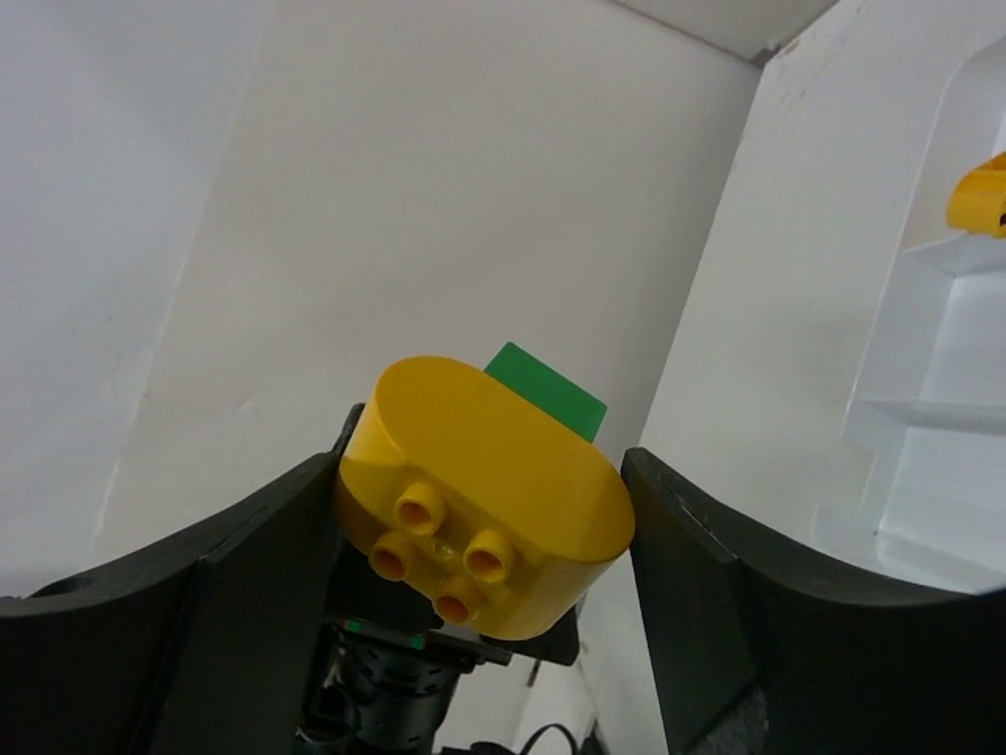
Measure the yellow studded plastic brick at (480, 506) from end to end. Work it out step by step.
True size ≈ 5.5 cm
Edges: (358, 424), (591, 581)
Size in the image = sqrt((591 - 358)^2 + (581 - 424)^2) = 281 px
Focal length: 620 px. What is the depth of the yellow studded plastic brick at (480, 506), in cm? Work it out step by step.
Depth = focal length * true size / size in the image = 620 * 5.5 / 281 = 12.1 cm
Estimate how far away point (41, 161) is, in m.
0.707
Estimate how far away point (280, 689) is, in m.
0.102
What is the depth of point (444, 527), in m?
0.117
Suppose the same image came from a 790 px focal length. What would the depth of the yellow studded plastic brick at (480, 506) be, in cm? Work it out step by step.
Depth = focal length * true size / size in the image = 790 * 5.5 / 281 = 15.5 cm
